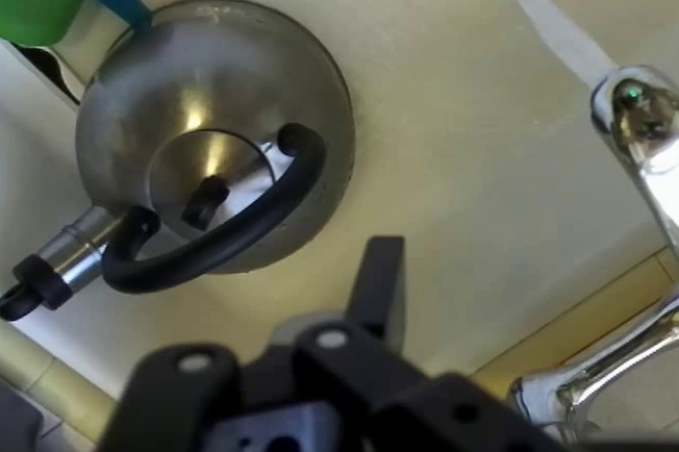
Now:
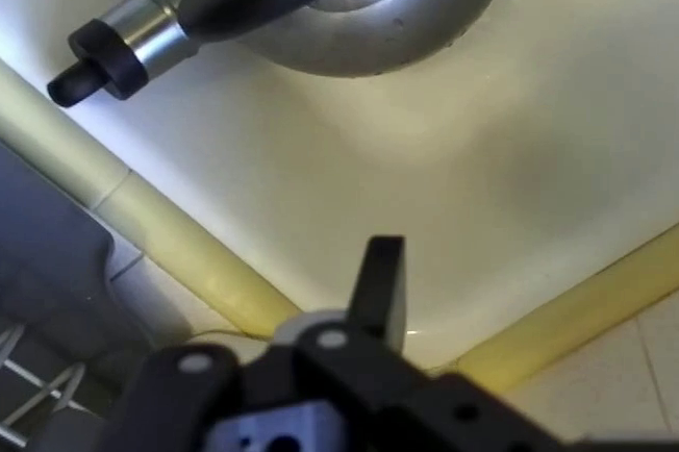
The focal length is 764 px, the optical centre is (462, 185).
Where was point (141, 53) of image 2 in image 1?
[67, 277]
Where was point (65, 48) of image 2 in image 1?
[10, 276]
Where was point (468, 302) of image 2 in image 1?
hidden
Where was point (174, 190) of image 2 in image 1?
[87, 369]
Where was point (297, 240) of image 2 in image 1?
hidden
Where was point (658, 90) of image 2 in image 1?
[458, 273]
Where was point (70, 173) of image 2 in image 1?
[8, 366]
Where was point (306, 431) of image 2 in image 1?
on the gripper
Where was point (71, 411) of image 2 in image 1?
out of view
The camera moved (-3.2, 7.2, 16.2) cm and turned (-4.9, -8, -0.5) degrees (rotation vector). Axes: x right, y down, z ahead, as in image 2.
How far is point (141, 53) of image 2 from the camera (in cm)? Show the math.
In image 1: (67, 277)
Lens distortion: small
Without the rotation = (67, 277) rotated by (4.9, 8, 0.5) degrees = (195, 205)
Shift in y = 205 - 53 = 152 px
Pixels from centre = 205 - 185 = 20 px
Depth = (focal length * move down - pixels from centre * move ahead) / shift = (764 * 7.2 - 20 * 16.2) / 152 = (5500.8 - 324) / 152 = 5176.8 / 152 = 34.1 cm
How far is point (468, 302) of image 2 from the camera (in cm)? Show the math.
In image 1: hidden, so can't triangulate
Depth ~ 43.2 cm
